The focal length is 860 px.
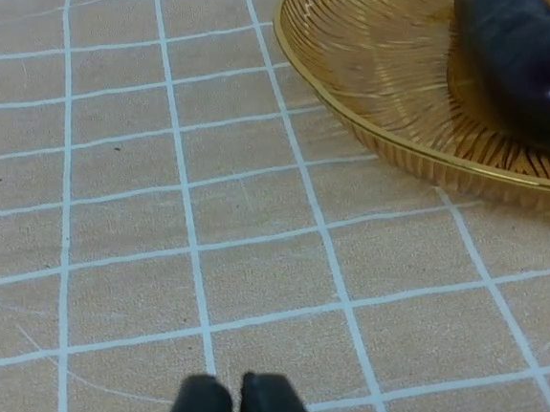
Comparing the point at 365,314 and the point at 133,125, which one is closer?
the point at 365,314

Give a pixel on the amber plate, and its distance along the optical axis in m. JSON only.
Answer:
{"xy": [363, 40], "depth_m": 0.406}

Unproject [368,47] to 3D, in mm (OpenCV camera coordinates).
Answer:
(43, -73, 403)

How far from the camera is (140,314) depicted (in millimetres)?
293

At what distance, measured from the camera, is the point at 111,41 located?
43.0 centimetres

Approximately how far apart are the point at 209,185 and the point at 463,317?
113mm

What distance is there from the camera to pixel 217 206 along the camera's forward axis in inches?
13.11

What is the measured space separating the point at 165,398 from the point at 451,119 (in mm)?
170

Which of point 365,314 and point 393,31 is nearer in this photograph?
point 365,314

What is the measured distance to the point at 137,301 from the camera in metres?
0.297

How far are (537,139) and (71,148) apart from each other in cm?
18.7

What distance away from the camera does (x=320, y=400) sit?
0.863 ft

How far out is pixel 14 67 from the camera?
0.418 metres

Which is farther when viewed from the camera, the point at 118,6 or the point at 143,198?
the point at 118,6

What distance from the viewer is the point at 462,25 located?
362mm

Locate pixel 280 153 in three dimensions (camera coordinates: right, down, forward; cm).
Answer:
(0.2, -2.2, 35.5)

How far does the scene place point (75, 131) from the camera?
0.375 metres

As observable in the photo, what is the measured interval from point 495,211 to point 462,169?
4.1cm
